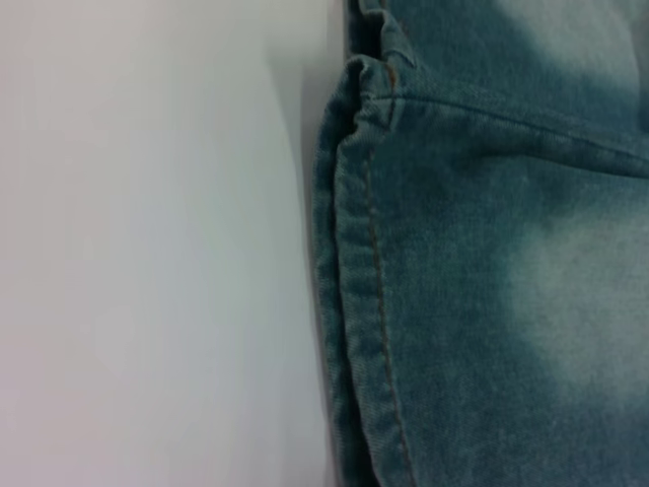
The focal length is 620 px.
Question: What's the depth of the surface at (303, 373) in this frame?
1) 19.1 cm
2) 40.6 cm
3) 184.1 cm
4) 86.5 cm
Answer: 1

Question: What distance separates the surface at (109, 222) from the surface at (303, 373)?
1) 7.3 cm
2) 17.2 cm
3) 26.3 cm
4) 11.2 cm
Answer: 1

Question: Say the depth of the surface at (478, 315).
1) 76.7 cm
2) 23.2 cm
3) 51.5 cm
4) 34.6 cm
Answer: 2

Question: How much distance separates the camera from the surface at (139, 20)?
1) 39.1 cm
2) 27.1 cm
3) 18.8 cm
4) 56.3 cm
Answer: 3

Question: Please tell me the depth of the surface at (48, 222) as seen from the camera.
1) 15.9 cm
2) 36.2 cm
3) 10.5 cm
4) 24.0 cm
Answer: 1

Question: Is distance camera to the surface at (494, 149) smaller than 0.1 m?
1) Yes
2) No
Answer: 2

